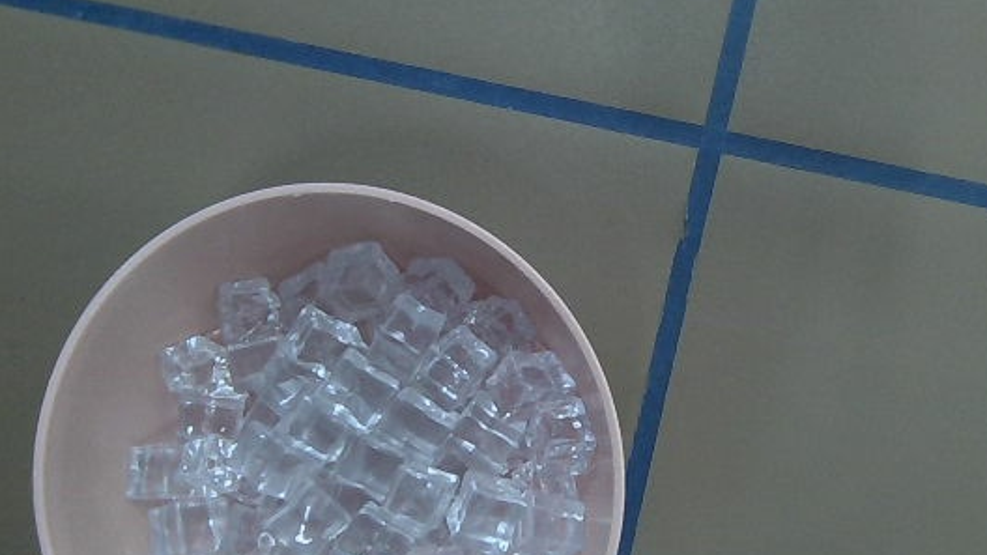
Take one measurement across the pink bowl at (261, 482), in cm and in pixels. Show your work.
Physical size ≈ 20.1 cm
Opposite edges: (34, 482), (623, 482)
Size in pixels = 623 − 34 = 589 px
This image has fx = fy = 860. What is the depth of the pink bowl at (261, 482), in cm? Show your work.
Depth = focal length × physical size / size in pixels = 860 × 20.1 / 589 = 29.3 cm
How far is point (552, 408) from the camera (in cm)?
33.2
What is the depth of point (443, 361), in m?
0.330
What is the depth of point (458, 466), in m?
0.332
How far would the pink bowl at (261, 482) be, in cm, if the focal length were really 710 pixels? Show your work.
Depth = focal length × physical size / size in pixels = 710 × 20.1 / 589 = 24.2 cm
